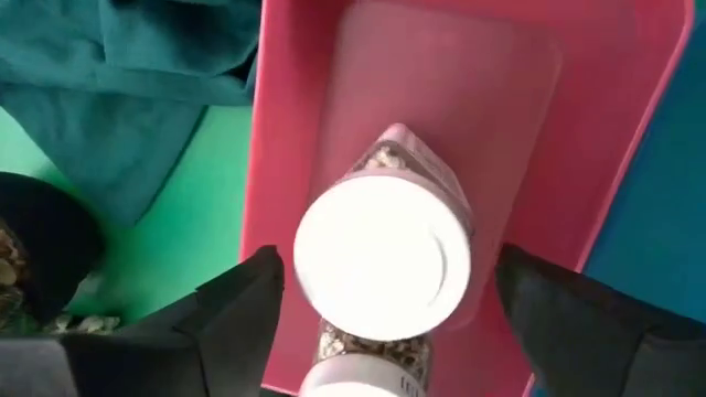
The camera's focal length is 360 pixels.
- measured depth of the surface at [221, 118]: 8 inches
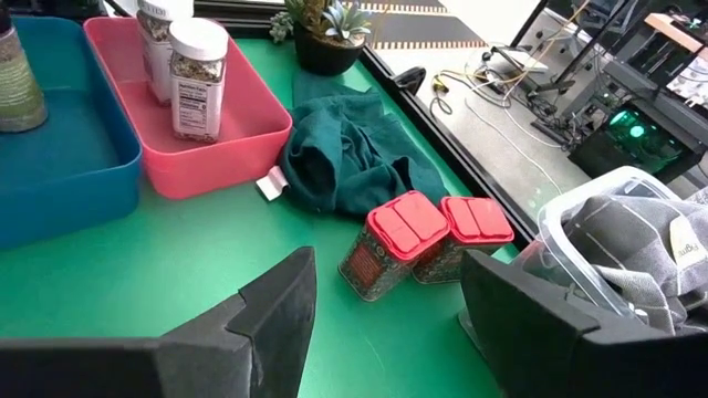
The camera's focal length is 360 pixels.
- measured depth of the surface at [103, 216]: 11 inches
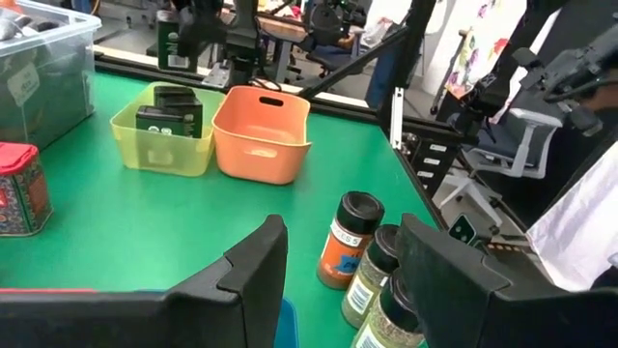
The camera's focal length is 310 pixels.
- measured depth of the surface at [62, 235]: 13 inches
